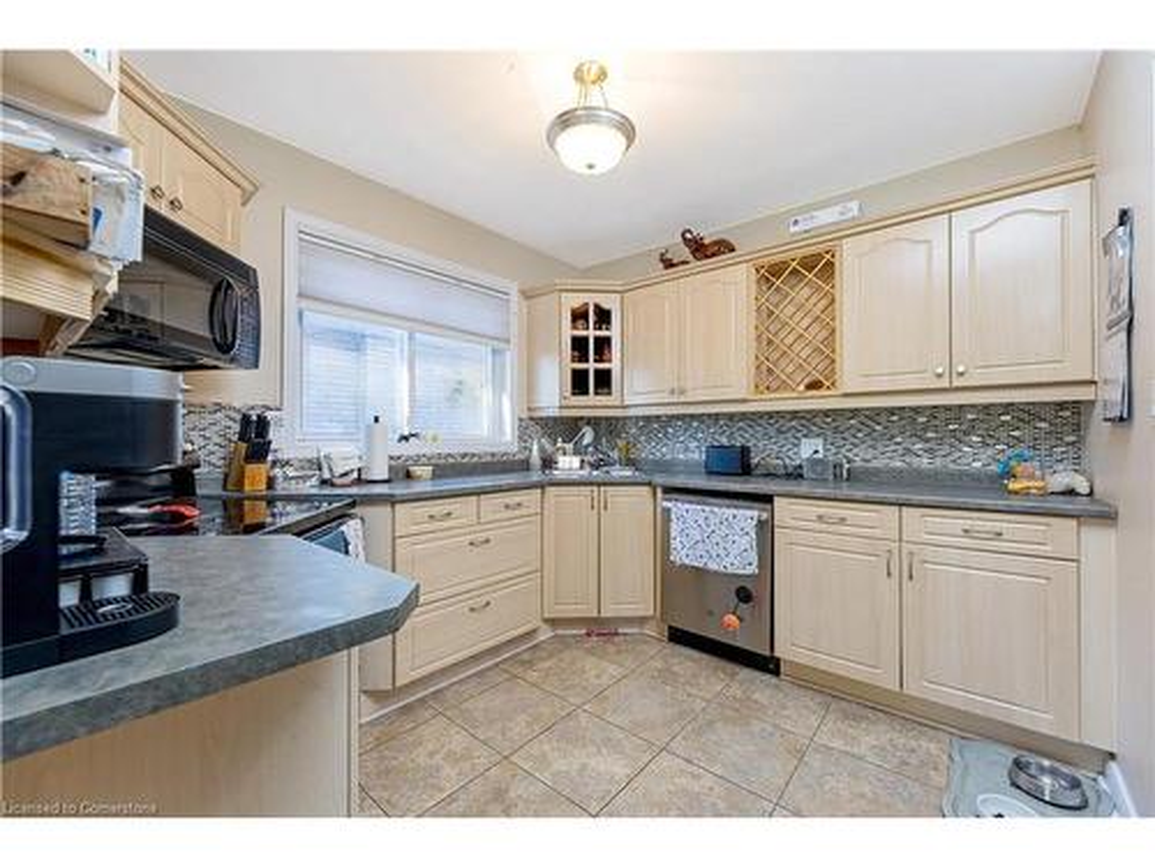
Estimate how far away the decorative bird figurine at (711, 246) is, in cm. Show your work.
Endpoints: (680, 236), (736, 251)
Physical size ≈ 35.7 cm
Size in pixels = √((736 - 680)² + (251 - 236)²) = 58 px
Focal length ≈ 480 px
Distance = focal length · physical size / size in pixels = 480 · 35.7 / 58 = 295.4 cm
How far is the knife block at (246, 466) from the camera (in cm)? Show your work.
Endpoints: (247, 443), (247, 494)
Physical size ≈ 20.7 cm
Size in pixels = 494 - 443 = 51 px
Distance = focal length · physical size / size in pixels = 480 · 20.7 / 51 = 194.8 cm
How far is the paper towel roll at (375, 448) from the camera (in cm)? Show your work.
Endpoints: (375, 414), (375, 482)
Physical size ≈ 33.7 cm
Size in pixels = 482 - 414 = 68 px
Distance = focal length · physical size / size in pixels = 480 · 33.7 / 68 = 237.9 cm
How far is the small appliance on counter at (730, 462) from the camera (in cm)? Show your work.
Endpoints: (703, 460), (751, 460)
Physical size ≈ 28.3 cm
Size in pixels = 751 - 703 = 48 px
Distance = focal length · physical size / size in pixels = 480 · 28.3 / 48 = 283.0 cm
